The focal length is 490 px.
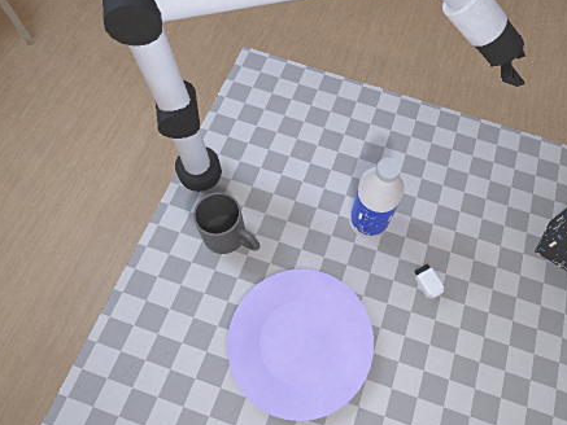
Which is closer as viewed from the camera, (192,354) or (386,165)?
(386,165)

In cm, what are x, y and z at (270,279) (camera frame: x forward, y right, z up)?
(73.2, -1.8, -9.8)

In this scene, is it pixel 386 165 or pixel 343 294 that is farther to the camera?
pixel 343 294

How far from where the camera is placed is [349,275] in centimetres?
74.7

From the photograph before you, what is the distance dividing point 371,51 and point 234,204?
1440 millimetres

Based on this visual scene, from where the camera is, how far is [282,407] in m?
0.665

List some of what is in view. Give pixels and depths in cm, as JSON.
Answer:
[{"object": "mug", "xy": [221, 219], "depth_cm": 78.3}, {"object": "plug", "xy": [428, 281], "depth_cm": 72.0}, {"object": "plate", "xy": [300, 345], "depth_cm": 70.5}]

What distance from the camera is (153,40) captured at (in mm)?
495

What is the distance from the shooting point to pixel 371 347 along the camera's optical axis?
2.262 ft

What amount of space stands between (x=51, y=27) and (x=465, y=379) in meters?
2.013

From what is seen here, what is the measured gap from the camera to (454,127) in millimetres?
848

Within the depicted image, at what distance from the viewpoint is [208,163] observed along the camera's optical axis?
0.777 metres

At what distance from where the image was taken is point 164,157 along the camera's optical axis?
5.773 ft

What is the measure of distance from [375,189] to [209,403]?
0.365m

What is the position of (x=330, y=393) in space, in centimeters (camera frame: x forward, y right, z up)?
(67.3, 6.5, -24.6)

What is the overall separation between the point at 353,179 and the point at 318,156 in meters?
0.073

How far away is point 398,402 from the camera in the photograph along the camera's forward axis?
0.676 m
